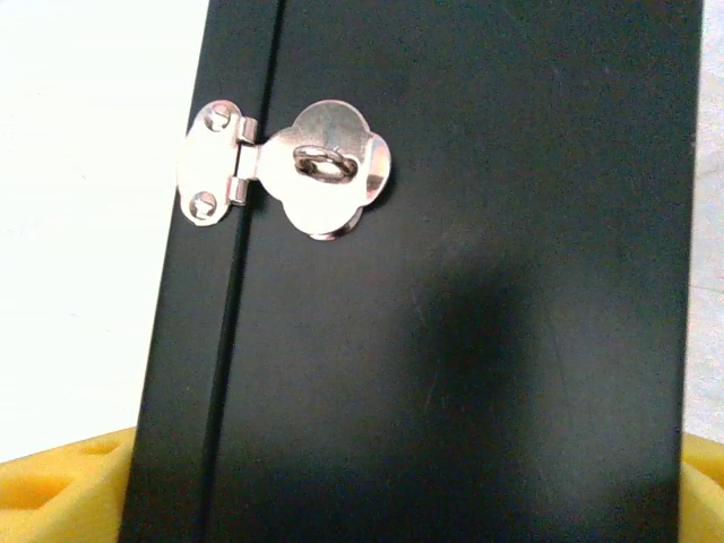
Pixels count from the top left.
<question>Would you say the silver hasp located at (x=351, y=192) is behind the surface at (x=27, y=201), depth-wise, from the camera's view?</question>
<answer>no</answer>
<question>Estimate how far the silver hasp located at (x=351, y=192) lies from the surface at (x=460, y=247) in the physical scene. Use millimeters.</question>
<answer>~20 mm</answer>
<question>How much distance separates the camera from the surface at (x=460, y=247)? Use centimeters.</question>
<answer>Somewhere near 7.0 cm.</answer>
